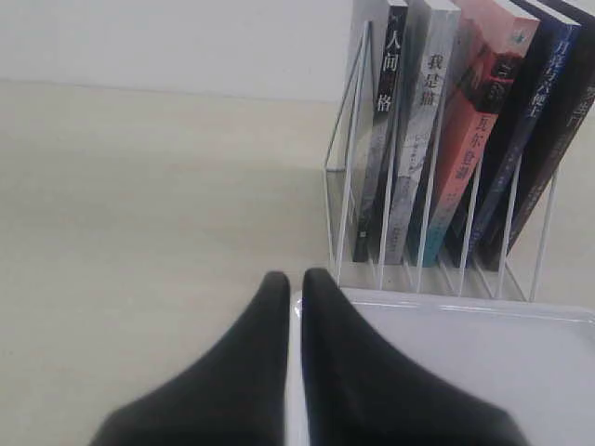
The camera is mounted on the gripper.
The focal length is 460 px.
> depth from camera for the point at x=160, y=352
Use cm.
around 30.8 centimeters
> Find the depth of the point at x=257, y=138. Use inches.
around 22.2 inches
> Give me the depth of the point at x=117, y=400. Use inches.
around 11.0 inches
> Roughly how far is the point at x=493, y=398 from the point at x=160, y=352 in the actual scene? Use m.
around 0.221 meters
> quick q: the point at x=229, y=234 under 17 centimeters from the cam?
no
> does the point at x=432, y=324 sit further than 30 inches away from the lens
no
